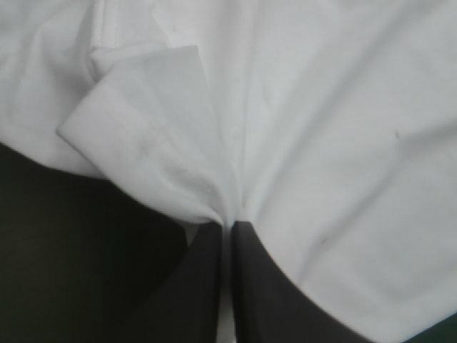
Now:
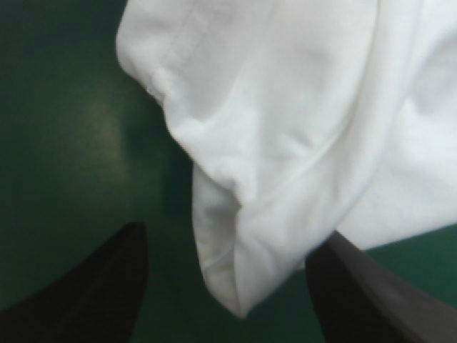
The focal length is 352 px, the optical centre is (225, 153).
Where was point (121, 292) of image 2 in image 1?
on the gripper
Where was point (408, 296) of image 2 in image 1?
on the gripper
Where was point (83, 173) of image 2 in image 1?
out of view
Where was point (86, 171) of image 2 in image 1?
out of view
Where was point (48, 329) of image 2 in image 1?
on the gripper
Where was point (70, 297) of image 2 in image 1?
on the gripper
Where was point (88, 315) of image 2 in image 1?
on the gripper
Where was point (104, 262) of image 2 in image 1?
on the gripper
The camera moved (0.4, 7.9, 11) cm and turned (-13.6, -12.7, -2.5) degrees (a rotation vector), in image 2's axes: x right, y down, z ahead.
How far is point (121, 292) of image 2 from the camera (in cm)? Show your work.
Same point in image 1: it moves with the camera, so can't triangulate
Estimated depth ≈ 9.4 cm
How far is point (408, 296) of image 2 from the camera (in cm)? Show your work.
Same point in image 1: it moves with the camera, so can't triangulate
Estimated depth ≈ 7.5 cm
